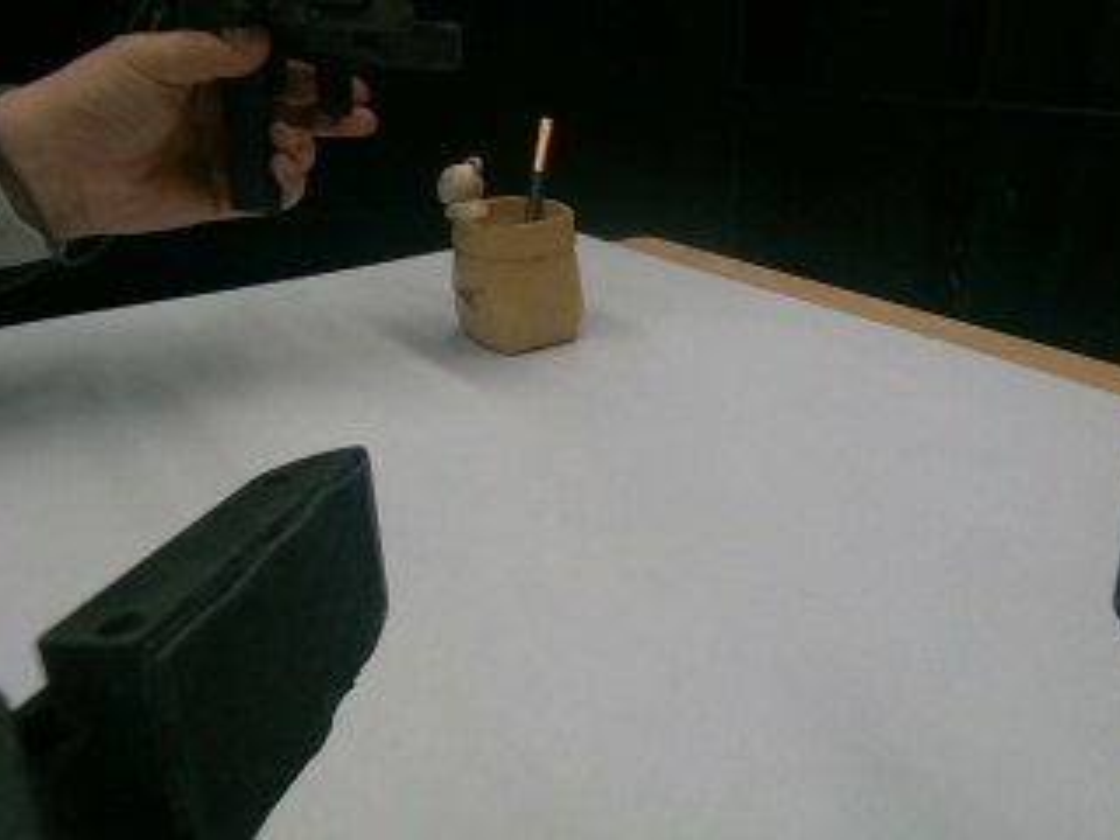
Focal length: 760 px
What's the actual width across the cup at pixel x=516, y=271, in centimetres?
7.1 cm
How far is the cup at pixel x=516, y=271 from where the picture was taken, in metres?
0.431 m
